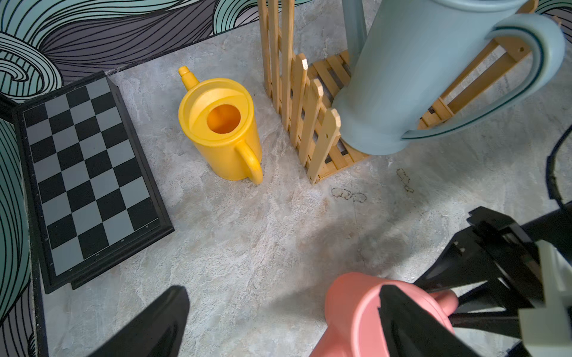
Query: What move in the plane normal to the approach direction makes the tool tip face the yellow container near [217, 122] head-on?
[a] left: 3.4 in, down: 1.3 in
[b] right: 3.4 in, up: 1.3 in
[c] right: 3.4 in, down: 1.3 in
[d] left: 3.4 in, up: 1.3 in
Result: [d]
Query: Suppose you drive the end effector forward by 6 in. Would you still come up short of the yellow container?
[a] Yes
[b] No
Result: [a]
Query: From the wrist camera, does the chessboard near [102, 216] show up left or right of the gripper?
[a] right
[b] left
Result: [b]
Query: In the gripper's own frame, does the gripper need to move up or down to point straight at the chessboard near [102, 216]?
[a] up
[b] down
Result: [b]
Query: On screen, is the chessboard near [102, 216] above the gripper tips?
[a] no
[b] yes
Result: [b]
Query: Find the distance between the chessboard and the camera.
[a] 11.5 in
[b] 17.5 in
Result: [a]
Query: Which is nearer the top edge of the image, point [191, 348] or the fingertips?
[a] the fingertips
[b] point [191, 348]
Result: [a]
